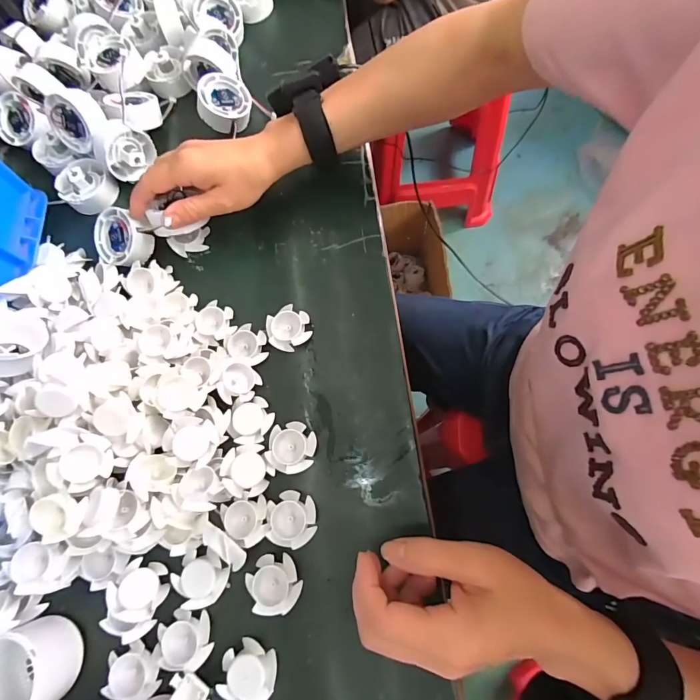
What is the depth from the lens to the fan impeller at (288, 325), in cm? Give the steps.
Opposite edges: (289, 304), (289, 352)
Physical span across the view ~ 4.4 cm
Span in pixels = 352 - 304 = 48 px
Focal length ~ 390 px
Distance from the camera = focal length * physical span / span in pixels = 390 * 4.4 / 48 = 35.8 cm
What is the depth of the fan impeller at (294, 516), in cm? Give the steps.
Opposite edges: (291, 490), (292, 549)
Physical span across the view ~ 4.6 cm
Span in pixels = sqrt((292 - 291)**2 + (549 - 490)**2) = 59 px
Distance from the camera = focal length * physical span / span in pixels = 390 * 4.6 / 59 = 30.4 cm
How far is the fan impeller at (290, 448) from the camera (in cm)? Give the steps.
Opposite edges: (265, 452), (315, 451)
Physical span across the view ~ 4.1 cm
Span in pixels = sqrt((315 - 265)**2 + (452 - 451)**2) = 50 px
Distance from the camera = focal length * physical span / span in pixels = 390 * 4.1 / 50 = 32.0 cm
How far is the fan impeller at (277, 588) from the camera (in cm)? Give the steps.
Opposite edges: (272, 554), (272, 616)
Physical span across the view ~ 4.7 cm
Span in pixels = 616 - 554 = 62 px
Distance from the camera = focal length * physical span / span in pixels = 390 * 4.7 / 62 = 29.6 cm
